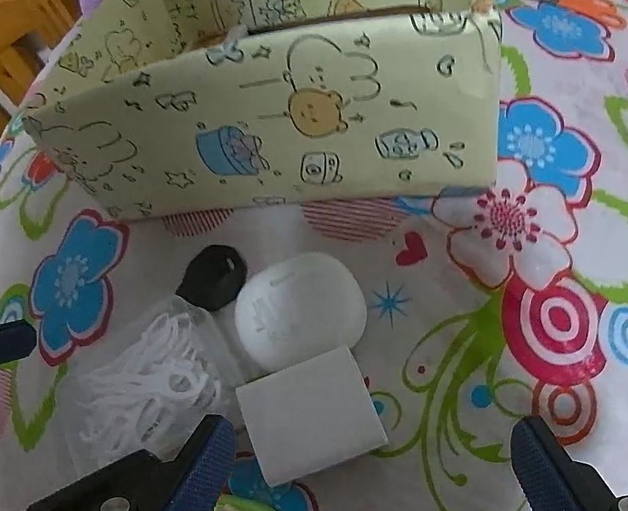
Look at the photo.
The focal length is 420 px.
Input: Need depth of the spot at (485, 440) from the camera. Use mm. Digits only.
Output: 139
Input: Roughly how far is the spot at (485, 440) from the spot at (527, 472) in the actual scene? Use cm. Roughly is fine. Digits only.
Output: 5
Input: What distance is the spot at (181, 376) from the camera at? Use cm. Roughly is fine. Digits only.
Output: 16
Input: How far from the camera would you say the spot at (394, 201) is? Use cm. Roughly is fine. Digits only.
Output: 20
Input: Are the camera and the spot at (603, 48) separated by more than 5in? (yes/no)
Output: yes
